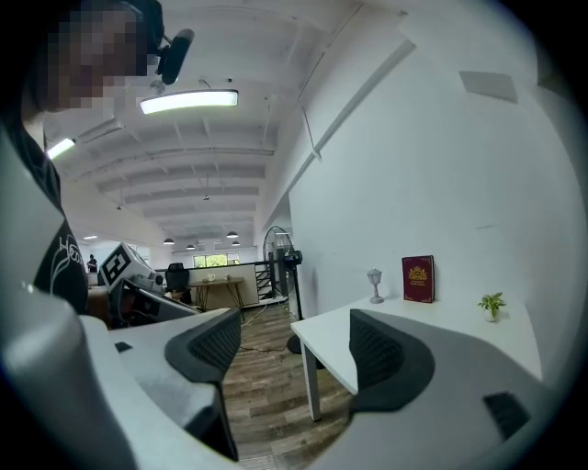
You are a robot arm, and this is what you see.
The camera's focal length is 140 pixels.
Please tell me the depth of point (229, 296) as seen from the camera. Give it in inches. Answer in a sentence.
Point (229, 296) lies at roughly 97.6 in from the camera.
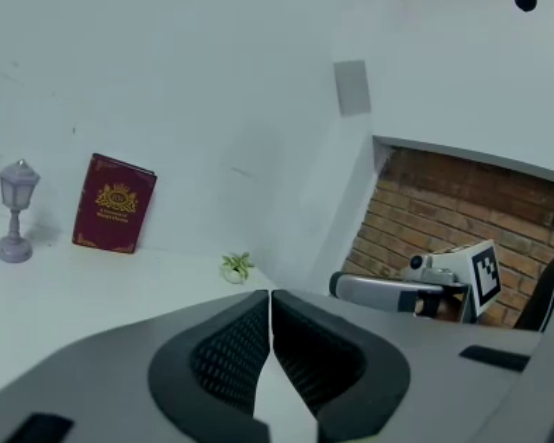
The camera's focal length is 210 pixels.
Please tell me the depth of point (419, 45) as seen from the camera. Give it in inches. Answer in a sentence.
Point (419, 45) lies at roughly 25.4 in from the camera.
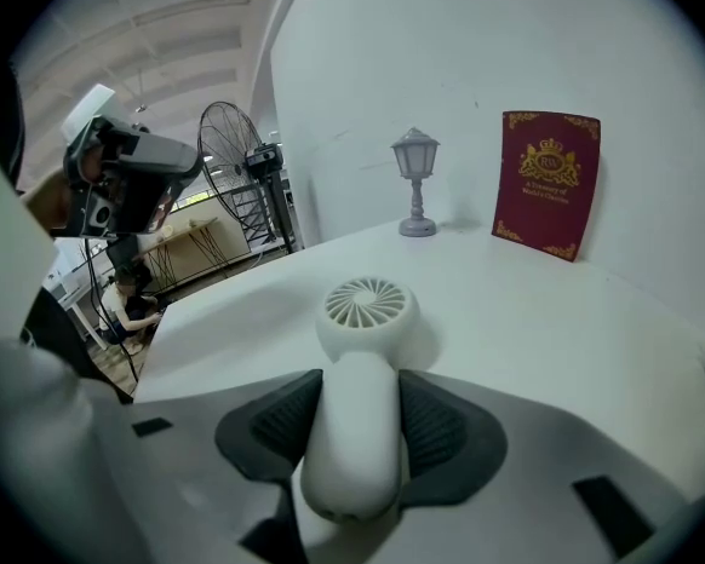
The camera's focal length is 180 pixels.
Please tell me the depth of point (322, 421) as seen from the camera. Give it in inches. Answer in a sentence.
Point (322, 421) lies at roughly 3.2 in from the camera.
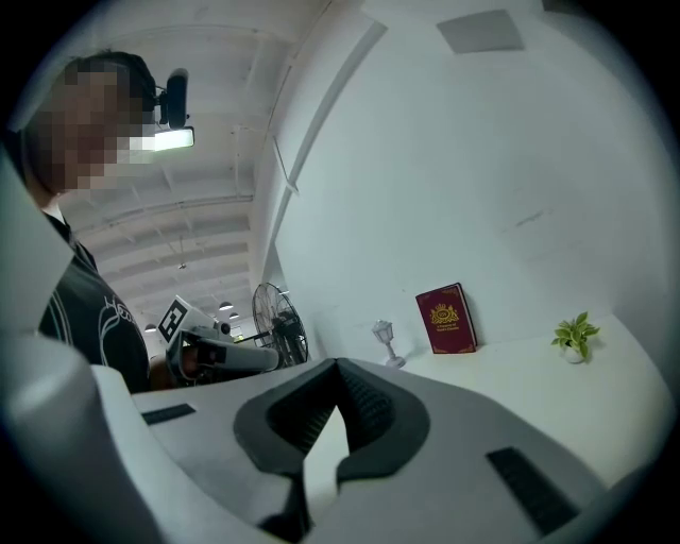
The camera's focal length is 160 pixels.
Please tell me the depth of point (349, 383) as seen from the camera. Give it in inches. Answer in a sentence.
Point (349, 383) lies at roughly 3.6 in from the camera.
